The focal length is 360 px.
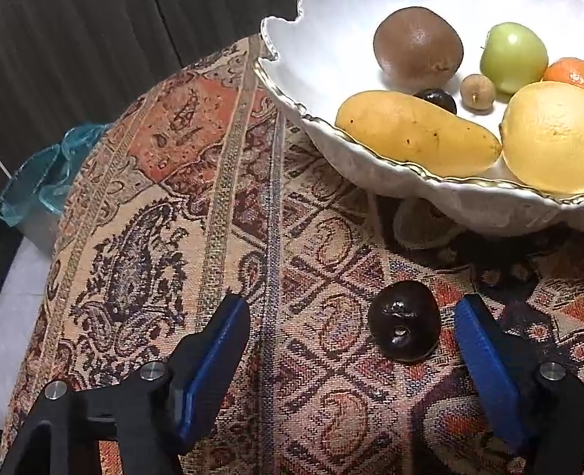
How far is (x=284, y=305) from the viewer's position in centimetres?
15.5

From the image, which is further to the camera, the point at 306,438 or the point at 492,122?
the point at 492,122

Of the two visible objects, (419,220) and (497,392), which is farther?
(419,220)

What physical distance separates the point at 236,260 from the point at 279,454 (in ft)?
0.303

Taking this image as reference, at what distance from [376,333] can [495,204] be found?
0.061m

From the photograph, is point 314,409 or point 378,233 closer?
point 314,409

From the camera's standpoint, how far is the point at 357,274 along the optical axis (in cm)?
15.7

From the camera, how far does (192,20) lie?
61.7 cm

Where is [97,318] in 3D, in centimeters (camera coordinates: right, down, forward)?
(-10.6, 4.5, 17.3)

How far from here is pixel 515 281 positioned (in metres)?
0.134

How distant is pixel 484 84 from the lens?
17.8 centimetres

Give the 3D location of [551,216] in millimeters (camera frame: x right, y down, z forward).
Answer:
(81, -5, 94)

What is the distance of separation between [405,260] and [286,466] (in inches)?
3.95

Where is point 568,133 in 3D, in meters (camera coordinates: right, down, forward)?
(0.110, -0.040, 0.110)

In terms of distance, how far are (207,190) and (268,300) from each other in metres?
0.086

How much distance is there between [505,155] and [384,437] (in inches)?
5.08

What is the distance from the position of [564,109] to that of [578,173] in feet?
0.090

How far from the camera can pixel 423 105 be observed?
133mm

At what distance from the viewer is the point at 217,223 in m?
0.194

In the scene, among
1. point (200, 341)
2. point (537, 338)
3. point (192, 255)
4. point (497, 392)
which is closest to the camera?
point (497, 392)

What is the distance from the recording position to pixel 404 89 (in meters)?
0.212

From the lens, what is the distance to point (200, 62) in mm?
339

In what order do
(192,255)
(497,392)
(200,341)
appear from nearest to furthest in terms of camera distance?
1. (497,392)
2. (200,341)
3. (192,255)
